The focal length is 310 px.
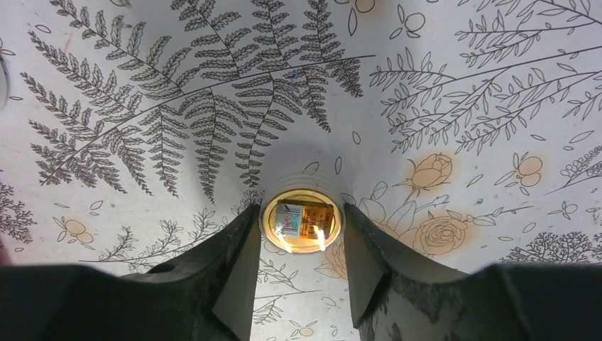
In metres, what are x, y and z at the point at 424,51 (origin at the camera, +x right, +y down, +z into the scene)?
(0.046, -0.046, 0.116)

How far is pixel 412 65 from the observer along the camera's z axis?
118 millimetres

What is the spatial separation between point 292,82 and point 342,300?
133mm

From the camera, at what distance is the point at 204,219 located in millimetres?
157

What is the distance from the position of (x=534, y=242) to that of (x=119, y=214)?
21.8cm

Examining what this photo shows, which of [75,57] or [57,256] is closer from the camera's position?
[75,57]

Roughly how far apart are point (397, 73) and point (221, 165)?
0.086 meters

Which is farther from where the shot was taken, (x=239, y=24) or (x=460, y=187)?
(x=460, y=187)

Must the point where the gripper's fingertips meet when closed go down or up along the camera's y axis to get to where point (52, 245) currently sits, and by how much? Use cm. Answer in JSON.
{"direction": "down", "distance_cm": 2.1}

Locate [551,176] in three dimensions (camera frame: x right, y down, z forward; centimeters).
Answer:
(11.5, 0.1, 14.1)

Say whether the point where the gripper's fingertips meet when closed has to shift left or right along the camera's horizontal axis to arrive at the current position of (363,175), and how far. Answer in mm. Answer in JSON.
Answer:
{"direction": "right", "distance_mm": 28}

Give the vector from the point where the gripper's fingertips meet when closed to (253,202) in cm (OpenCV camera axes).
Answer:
(-2.4, -0.4, 0.2)

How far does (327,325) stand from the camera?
198 mm

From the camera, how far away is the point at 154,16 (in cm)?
11.2

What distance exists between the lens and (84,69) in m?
0.121

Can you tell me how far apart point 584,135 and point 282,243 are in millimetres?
139

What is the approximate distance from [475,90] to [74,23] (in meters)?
0.157

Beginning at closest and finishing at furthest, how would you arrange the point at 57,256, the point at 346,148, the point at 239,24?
the point at 239,24 < the point at 346,148 < the point at 57,256

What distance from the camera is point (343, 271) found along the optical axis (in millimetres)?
173

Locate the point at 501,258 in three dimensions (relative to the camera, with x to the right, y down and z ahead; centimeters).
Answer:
(10.9, 4.7, 16.7)

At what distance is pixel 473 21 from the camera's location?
11.0 centimetres

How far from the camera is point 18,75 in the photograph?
4.84 inches

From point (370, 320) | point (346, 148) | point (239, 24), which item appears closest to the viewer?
point (370, 320)

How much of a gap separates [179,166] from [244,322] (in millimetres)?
75

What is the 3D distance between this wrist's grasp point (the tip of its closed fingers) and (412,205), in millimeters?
54

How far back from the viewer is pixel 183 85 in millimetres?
124

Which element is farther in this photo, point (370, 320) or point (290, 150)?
point (290, 150)
